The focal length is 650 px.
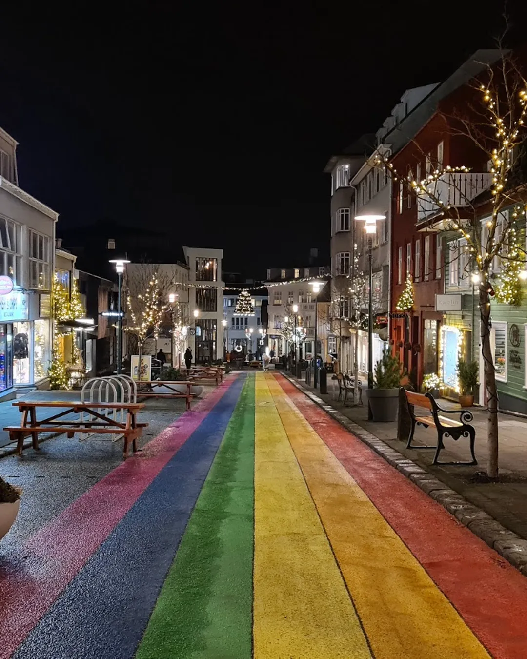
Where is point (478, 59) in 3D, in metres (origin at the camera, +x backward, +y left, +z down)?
(-25.50, -8.48, -10.61)

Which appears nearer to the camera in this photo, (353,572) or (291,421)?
(353,572)

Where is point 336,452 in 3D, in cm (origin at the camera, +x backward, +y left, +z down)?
(-1268, -143, 241)

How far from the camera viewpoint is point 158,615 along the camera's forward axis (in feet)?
16.4

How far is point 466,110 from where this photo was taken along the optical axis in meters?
22.5

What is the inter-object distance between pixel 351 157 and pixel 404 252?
17958 millimetres

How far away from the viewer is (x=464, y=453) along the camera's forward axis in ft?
38.8

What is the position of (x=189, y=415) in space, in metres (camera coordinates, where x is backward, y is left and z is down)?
(-18.89, 2.17, 2.51)

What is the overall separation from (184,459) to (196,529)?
14.4 feet

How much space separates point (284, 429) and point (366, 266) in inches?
995

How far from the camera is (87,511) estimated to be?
7984mm

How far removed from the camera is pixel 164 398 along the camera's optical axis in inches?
918

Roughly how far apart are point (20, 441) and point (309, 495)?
579 cm

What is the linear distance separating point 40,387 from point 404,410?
16.4 m

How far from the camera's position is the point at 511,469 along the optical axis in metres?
10.2

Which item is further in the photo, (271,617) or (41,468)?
(41,468)

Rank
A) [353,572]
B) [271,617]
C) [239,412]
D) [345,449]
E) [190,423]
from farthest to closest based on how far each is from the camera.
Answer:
[239,412] > [190,423] > [345,449] > [353,572] > [271,617]

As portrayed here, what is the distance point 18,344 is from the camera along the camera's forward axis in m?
22.8

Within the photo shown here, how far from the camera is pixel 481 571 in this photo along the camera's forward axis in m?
6.05

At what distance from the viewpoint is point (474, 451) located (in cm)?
1098

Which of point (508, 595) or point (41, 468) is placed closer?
point (508, 595)

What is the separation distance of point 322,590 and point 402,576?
2.78 ft

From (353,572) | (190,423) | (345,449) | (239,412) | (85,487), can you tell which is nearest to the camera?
(353,572)
